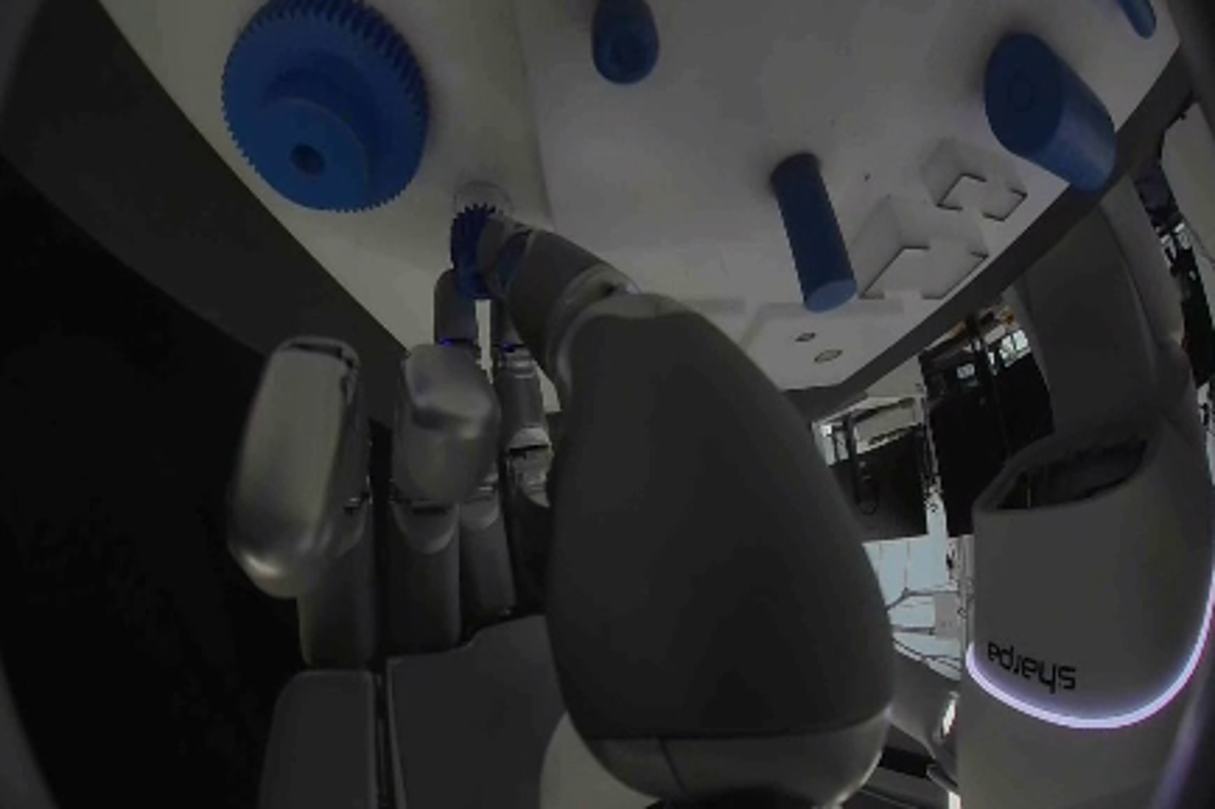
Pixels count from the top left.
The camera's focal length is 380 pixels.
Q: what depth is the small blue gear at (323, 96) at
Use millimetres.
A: 67 millimetres
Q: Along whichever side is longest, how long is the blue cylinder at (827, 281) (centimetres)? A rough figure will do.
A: 4 centimetres
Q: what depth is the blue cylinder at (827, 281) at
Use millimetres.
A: 89 millimetres
